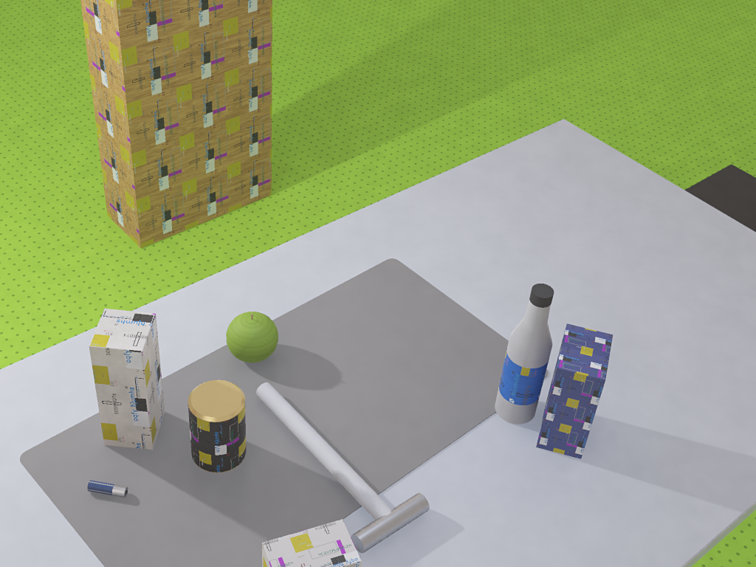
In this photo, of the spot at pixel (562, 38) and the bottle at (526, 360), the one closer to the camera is the bottle at (526, 360).
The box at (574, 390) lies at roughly 1.4 m from the camera.
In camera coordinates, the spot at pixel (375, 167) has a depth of 3.3 m.
